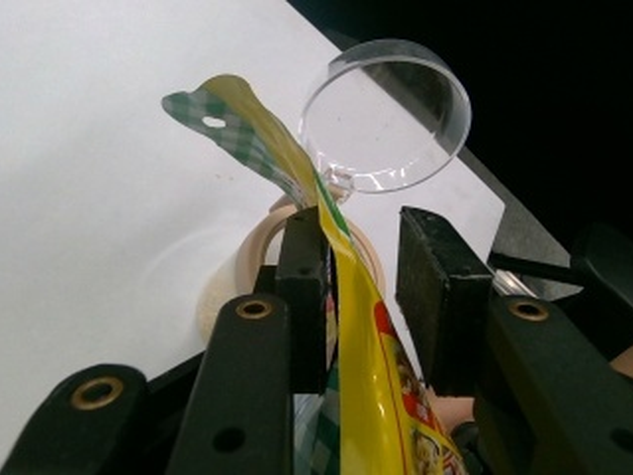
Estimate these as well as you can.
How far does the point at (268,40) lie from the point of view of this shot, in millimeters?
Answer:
Estimated at 403 millimeters.
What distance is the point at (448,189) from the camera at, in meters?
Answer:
Around 0.441 meters.
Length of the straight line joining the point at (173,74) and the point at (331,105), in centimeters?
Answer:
Roughly 19.2 centimeters in a straight line.
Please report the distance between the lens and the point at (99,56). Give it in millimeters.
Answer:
It's roughly 314 millimeters from the lens.
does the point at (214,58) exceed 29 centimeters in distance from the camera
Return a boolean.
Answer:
true
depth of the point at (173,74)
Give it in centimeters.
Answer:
Approximately 33.9 centimeters.
